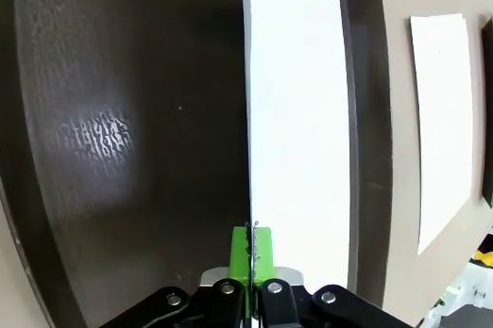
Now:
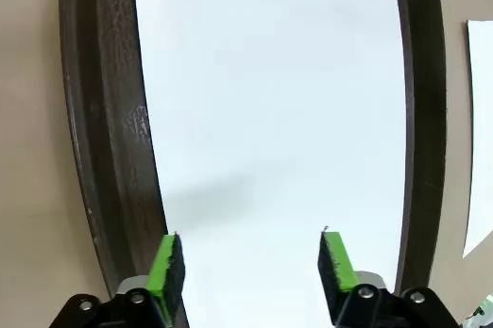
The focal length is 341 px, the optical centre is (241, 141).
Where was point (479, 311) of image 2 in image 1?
[439, 302]
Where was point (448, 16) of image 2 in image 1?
[389, 13]
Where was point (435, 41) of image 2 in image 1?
[377, 39]
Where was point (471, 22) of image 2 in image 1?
[414, 18]
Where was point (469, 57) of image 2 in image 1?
[413, 54]
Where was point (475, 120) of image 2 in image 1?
[421, 117]
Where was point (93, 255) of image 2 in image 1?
[28, 286]
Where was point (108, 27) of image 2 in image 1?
[26, 40]
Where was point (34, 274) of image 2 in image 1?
out of view
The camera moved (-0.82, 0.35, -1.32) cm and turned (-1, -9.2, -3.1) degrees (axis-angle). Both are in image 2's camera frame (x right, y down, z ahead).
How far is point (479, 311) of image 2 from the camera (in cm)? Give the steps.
Same point in image 1: (439, 302)
Lens distortion: too large to triangulate
Estimated depth ≈ 71.1 cm
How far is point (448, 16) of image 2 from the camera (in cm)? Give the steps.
Same point in image 1: (389, 13)
Lens distortion: too large to triangulate
Estimated depth ≈ 29.6 cm
